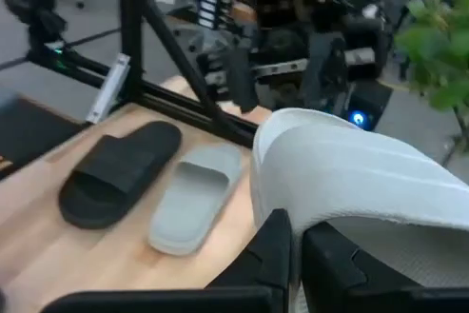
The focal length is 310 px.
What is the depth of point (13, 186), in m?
0.459
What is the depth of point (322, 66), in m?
0.252
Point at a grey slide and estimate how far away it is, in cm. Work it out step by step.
Pixel: (209, 170)
Edges: (169, 185), (220, 209)
Size in pixels = sqrt((220 - 169)^2 + (209 - 185)^2) = 56 px
Physical size ≈ 9.3 cm
Distance = focal length * physical size / size in pixels = 310 * 9.3 / 56 = 51.5 cm
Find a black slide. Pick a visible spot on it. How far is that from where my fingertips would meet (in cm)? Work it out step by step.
Where the fingertips would meet: at (300, 222), depth ≈ 10.9 cm
Black slide: at (114, 174), depth ≈ 45.6 cm
Forward = object depth - fingertip depth = 45.6 - 10.9 = 34.7 cm
Right of the fingertips ≈ -24.1 cm
Down from the fingertips ≈ -1.1 cm
Straight-line distance = sqrt(forward^2 + right^2 + down^2) = sqrt(34.7^2 + (-24.1)^2 + (-1.1)^2) = 42.3 cm
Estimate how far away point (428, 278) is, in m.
0.139
